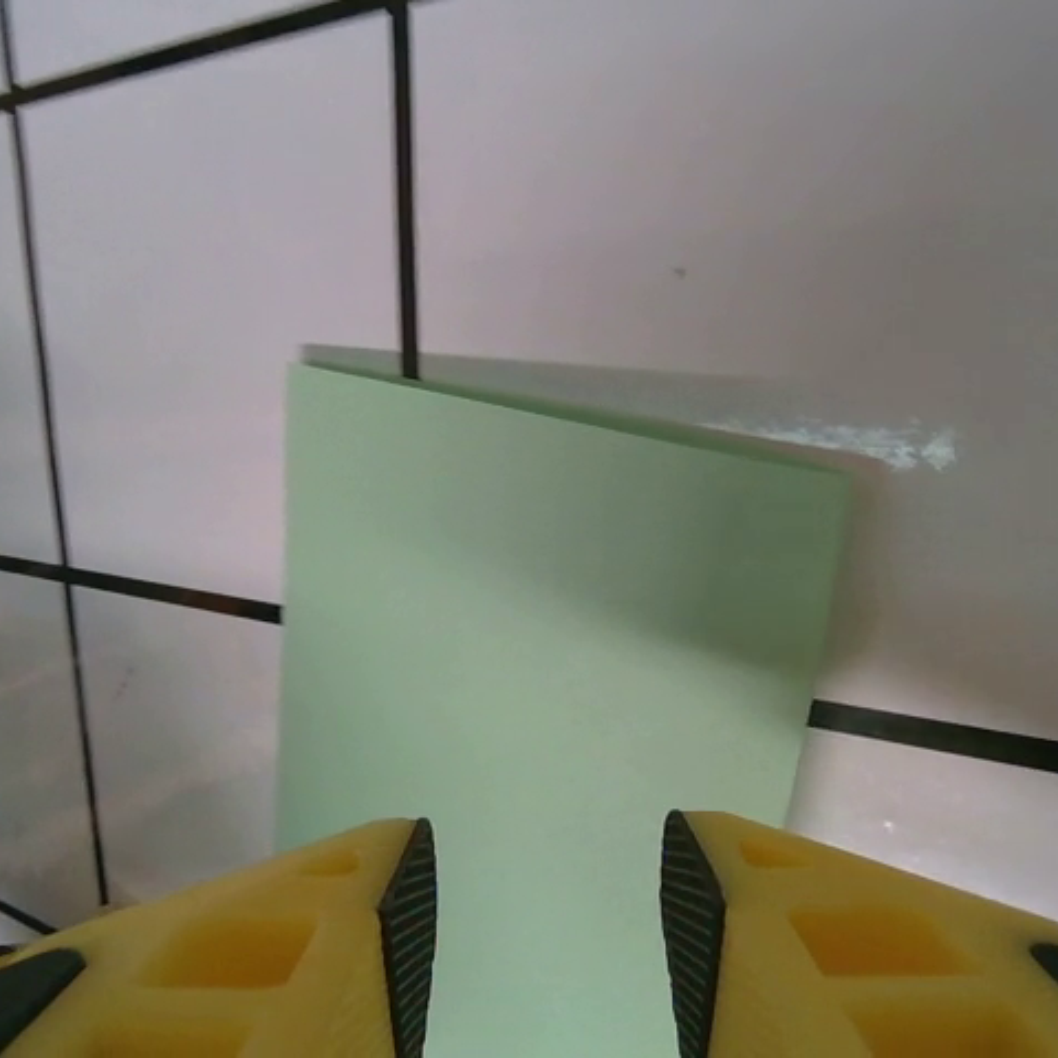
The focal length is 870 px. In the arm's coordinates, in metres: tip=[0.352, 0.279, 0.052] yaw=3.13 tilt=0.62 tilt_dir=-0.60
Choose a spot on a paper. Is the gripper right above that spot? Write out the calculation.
Paper: pixel (556, 662)
Spot straight below the gripper: (682, 743)
Gap right in the picture ≈ -0.020 m
Gap up in the picture ≈ 0.010 m
Picture right, in the arm's axes = (cos(yaw), sin(yaw)) = (cos(3.13), sin(3.13)) = (-1.000, 0.012)
Picture up, in the arm's axes = (-sin(yaw), cos(yaw)) = (-0.012, -1.000)
Move = gap right × picture right + gap up × picture up = -0.020 × (-1.000, 0.012) + 0.010 × (-0.012, -1.000) = (0.020, -0.010) m
Target = tip + move = (0.352, 0.279) + (0.020, -0.010) = (0.372, 0.269) m
Length of the move = √(0.020² + (-0.010)²) = 0.022 m
Lined up (within 0.02 m)? 0.022 ≥ 0.02, so no
